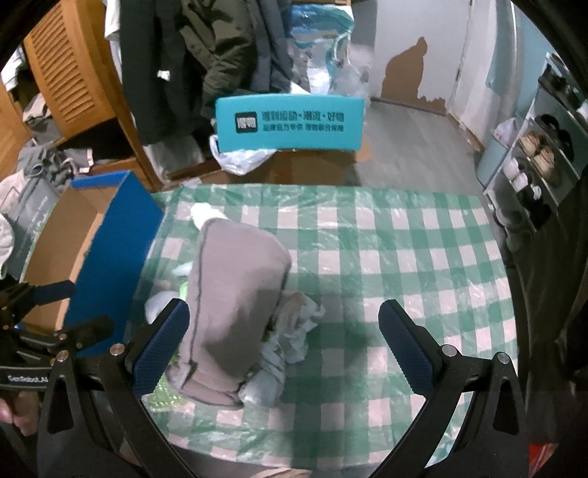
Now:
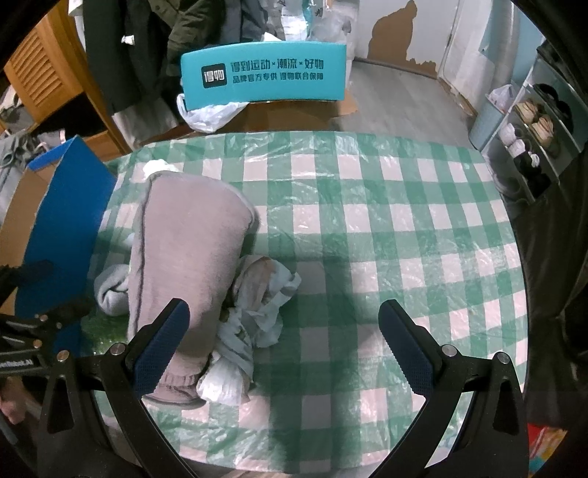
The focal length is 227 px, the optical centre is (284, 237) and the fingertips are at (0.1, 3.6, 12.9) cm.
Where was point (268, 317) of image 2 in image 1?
[299, 339]
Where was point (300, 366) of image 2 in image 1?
[320, 379]
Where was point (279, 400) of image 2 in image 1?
[303, 406]
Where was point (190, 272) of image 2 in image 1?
[239, 302]
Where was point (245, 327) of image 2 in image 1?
[281, 346]
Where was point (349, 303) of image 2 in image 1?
[362, 330]
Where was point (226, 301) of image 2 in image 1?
[267, 326]
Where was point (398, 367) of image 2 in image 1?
[400, 381]
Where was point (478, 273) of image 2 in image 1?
[470, 305]
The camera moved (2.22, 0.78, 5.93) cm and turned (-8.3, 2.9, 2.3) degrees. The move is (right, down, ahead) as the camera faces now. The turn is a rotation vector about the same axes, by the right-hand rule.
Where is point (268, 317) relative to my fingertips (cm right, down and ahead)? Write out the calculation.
In image 1: (299, 339)
Lens distortion: too large to triangulate
Estimated depth ≈ 19.2 cm
Right of the camera ≈ -1.5 cm
Down from the camera ≈ 7.0 cm
Offset = (right, down, depth) - fingertips = (-1.5, 7.0, 19.2) - (0.1, 3.6, 12.9) = (-1.6, 3.4, 6.3) cm
If I closed now, would that point be between the fingertips? no
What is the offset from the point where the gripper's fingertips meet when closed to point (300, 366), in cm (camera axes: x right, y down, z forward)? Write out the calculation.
In image 1: (320, 379)
Lens distortion: too large to triangulate
Estimated depth ≈ 19.2 cm
Right of the camera ≈ 1.5 cm
Down from the camera ≈ 12.3 cm
Offset = (right, down, depth) - fingertips = (1.5, 12.3, 19.2) - (0.1, 3.6, 12.9) = (1.4, 8.7, 6.3) cm
If I closed now, would that point be between the fingertips? no
